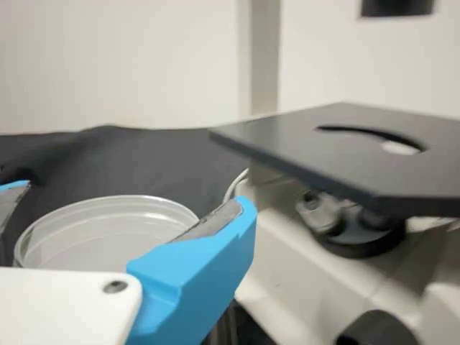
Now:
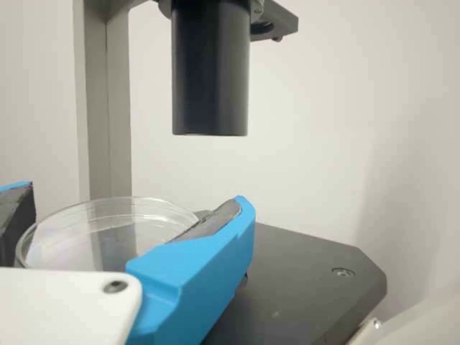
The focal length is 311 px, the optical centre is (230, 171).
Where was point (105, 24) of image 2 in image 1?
out of view
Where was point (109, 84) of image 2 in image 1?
[266, 29]
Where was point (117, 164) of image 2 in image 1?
[264, 101]
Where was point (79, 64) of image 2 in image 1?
[243, 12]
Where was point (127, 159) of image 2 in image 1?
[272, 98]
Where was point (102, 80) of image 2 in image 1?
[261, 26]
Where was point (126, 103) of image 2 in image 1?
[276, 46]
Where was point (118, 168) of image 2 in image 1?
[264, 105]
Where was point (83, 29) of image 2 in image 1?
out of view
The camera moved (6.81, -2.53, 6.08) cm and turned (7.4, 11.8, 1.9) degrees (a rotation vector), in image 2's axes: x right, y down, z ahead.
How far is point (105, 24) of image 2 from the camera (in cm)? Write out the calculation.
Same point in image 1: out of view, so can't triangulate
Depth ≈ 25.9 cm
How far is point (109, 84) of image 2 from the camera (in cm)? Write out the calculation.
Same point in image 1: (266, 29)
Lens distortion: small
With the camera's turn undone = (266, 29) rotated by (-7.4, -11.8, -1.9) degrees = (198, 75)
Parallax in x = 198 − 109 = 89 px
Pixels from centre = 198 − 230 = -32 px
Depth = (focal length × move right − pixels from centre × move ahead) / parallax = (311 × 6.81 − (-32) × 6.08) / 89 = (2117.91 − (-194.56)) / 89 = 2312.47 / 89 = 26.0 cm
